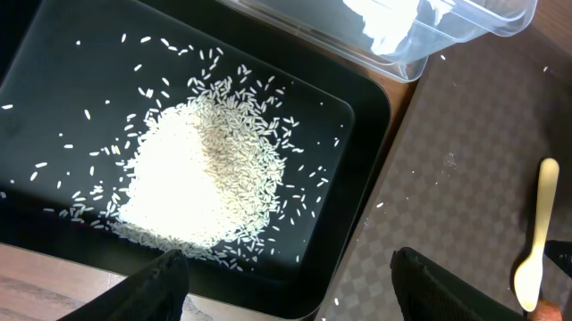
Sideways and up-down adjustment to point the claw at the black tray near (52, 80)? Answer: Left 16.3 cm and up 3.4 cm.
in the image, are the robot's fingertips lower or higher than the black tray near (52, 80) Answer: Lower.
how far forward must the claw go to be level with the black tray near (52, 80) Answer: 13.2 cm.
